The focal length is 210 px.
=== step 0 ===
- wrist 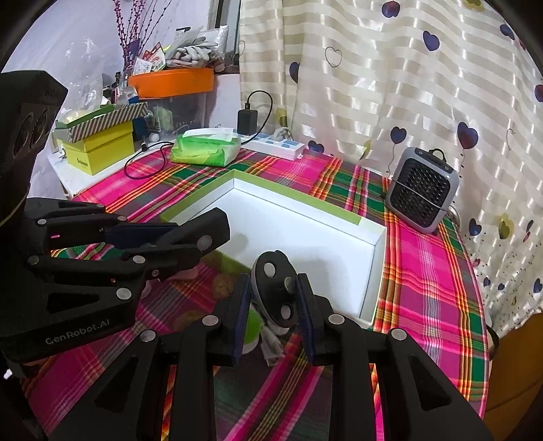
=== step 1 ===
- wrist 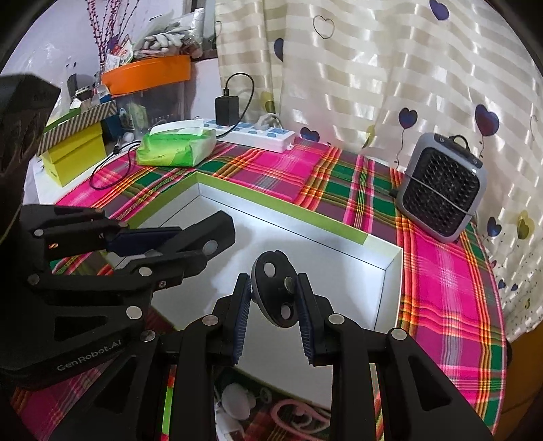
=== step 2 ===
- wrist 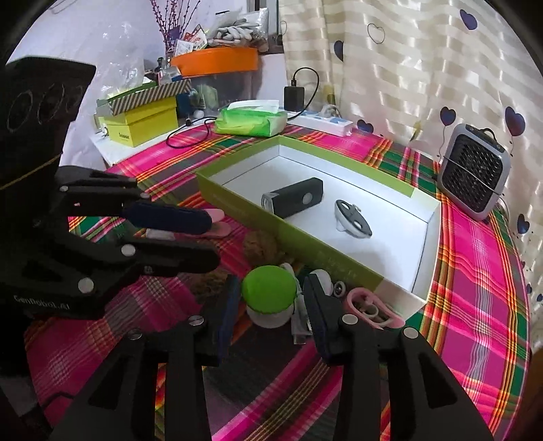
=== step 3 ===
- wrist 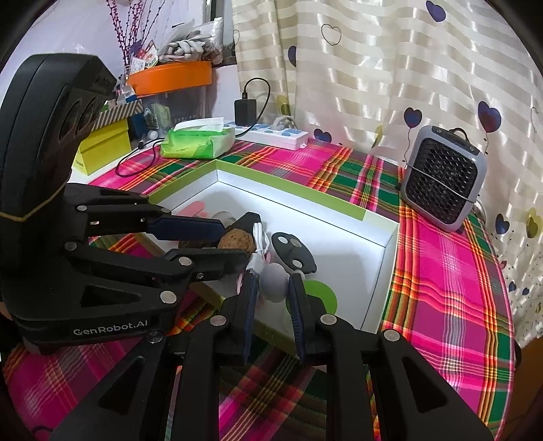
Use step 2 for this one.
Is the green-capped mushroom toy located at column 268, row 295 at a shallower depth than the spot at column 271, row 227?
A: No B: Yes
B: Yes
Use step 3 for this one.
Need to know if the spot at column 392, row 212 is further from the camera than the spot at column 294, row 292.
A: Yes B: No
A: Yes
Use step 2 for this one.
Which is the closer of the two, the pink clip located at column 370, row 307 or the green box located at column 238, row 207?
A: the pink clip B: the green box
A: the pink clip
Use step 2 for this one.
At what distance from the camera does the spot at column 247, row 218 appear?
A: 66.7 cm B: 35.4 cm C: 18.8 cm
C: 18.8 cm
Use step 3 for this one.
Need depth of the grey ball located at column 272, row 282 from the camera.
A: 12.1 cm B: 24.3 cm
A: 12.1 cm
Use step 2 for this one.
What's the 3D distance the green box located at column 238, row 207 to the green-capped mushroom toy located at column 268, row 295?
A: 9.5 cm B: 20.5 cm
A: 9.5 cm
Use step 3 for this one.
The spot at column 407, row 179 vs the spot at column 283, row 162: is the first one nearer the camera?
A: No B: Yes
B: Yes
